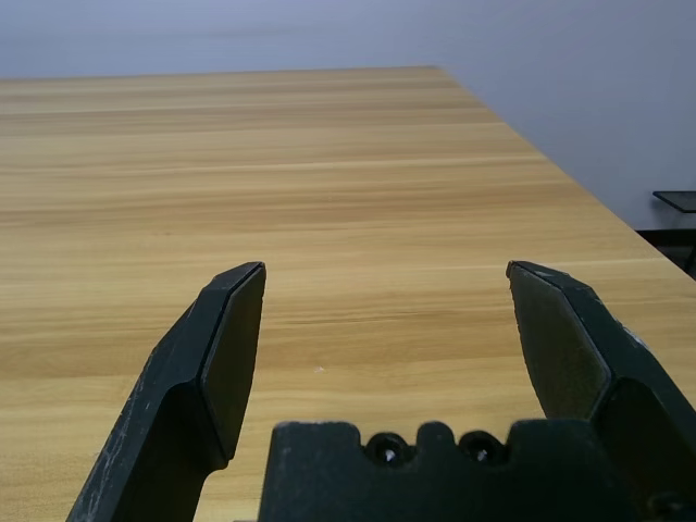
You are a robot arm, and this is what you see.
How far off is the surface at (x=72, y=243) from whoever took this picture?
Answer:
33.4 cm
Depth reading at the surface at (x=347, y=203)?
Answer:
38.8 cm
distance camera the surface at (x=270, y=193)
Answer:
41.2 cm
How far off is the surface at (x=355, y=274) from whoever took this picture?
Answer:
29.1 cm
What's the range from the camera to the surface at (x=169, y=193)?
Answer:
41.4 cm
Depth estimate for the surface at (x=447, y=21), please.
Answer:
84.7 cm
